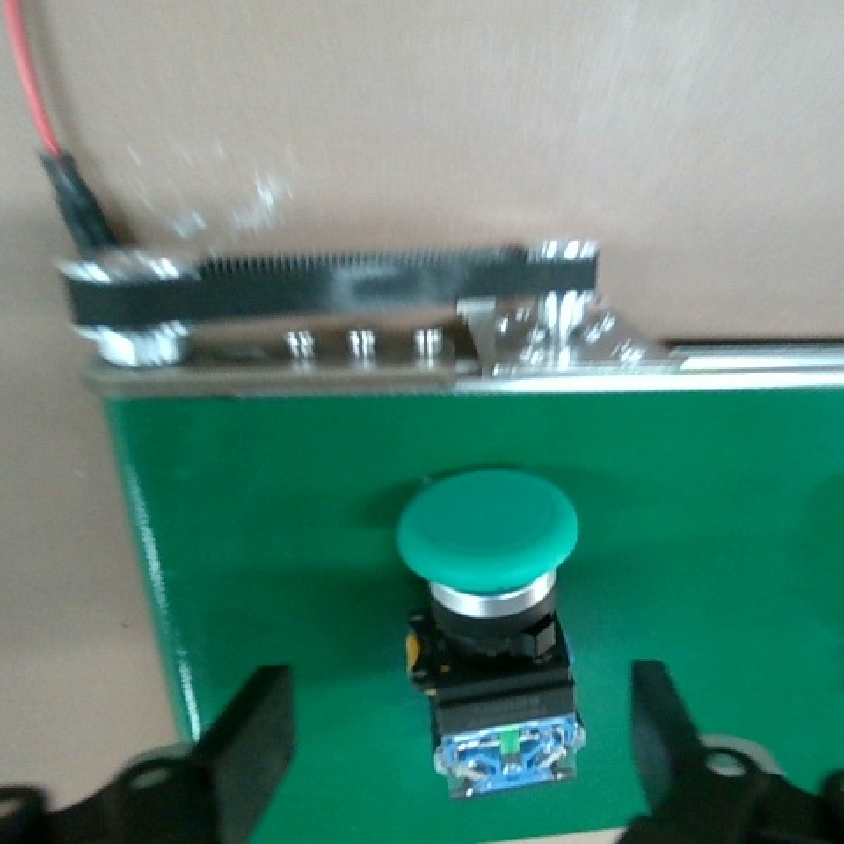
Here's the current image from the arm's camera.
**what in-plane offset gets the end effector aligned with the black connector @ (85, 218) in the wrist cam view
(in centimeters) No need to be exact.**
Left 11 centimeters, up 12 centimeters.

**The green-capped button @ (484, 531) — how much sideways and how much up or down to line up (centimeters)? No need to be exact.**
Right 1 centimeter, up 4 centimeters.

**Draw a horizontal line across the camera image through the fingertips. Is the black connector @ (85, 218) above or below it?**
The black connector @ (85, 218) appears above the fingertips in the camera image.

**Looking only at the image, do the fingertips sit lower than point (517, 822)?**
Nope.

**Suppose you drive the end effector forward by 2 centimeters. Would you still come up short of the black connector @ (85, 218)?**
Yep.

